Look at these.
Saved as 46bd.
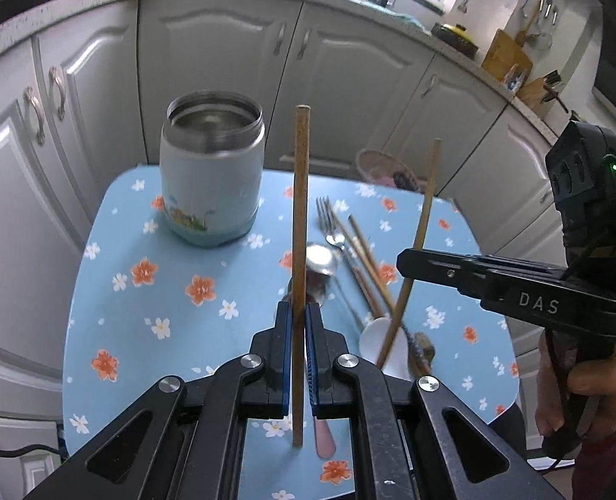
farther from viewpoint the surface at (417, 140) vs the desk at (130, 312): the surface at (417, 140)
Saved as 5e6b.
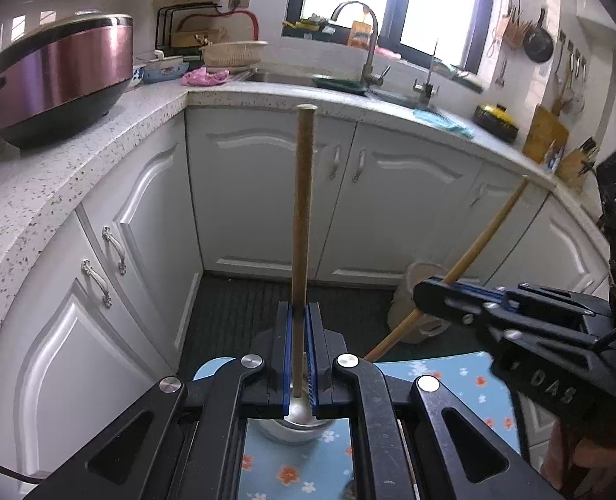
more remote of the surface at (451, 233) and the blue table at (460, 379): the surface at (451, 233)
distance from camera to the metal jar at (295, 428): 20.9cm
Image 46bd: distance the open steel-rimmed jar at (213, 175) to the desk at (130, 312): 14.9cm
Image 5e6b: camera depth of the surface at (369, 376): 7.2cm
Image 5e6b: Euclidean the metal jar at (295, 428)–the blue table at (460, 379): 35.1cm
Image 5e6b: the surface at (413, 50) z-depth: 93.7cm
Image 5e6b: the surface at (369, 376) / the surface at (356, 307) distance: 104.9cm
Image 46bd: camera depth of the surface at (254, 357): 8.1cm
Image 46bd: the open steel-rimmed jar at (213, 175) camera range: 18.7cm
